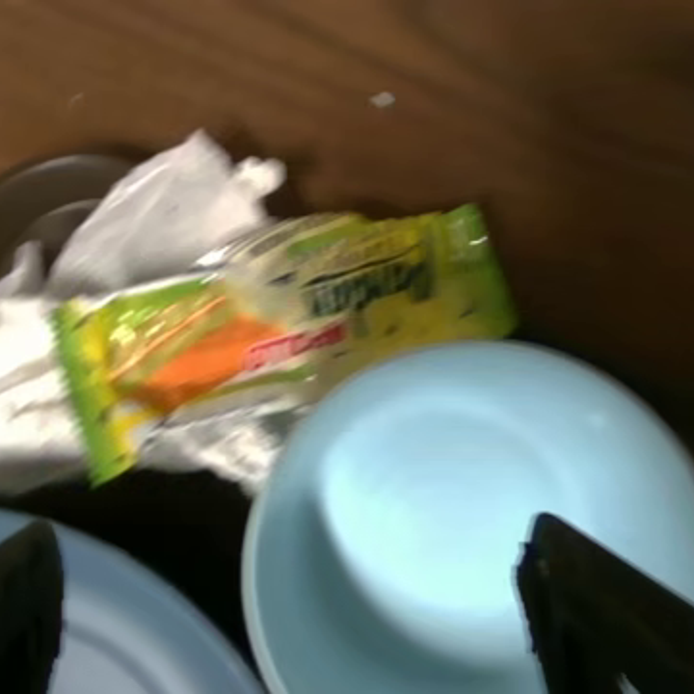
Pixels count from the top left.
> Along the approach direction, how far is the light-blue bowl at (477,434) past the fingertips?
about 0.093 meters
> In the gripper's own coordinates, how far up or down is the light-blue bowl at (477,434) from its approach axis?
0.035 meters down
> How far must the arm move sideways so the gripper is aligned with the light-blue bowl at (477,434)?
0.060 meters to the right
